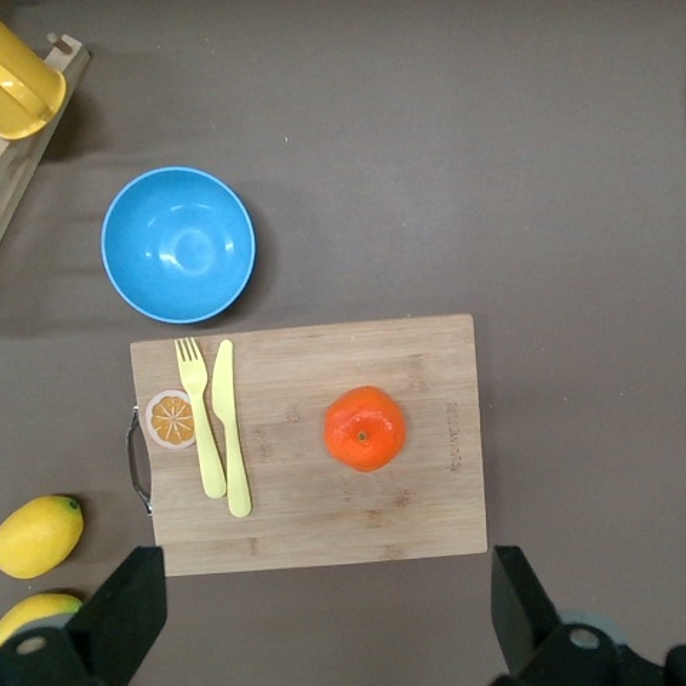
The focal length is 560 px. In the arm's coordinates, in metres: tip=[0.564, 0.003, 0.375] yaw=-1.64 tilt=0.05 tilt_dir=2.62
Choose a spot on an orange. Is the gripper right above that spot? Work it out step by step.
Orange: pixel (365, 422)
Spot straight below the gripper: (362, 364)
Offset right in the picture ~ 0.004 m
Offset up in the picture ~ -0.042 m
Picture right, in the arm's axes = (cos(yaw), sin(yaw)) = (cos(-1.64), sin(-1.64)) = (-0.069, -0.998)
Picture up, in the arm's axes = (-sin(yaw), cos(yaw)) = (0.998, -0.069)
Move = offset right * picture right + offset up * picture up = 0.004 * (-0.069, -0.998) + (-0.042) * (0.998, -0.069) = (-0.042, -0.001) m
New position = tip + move = (0.564, 0.003) + (-0.042, -0.001) = (0.522, 0.002) m
Length of the move = sqrt((-0.042)**2 + (-0.001)**2) = 0.042 m
Lined up (within 0.02 m)? 0.042 >= 0.02, so no
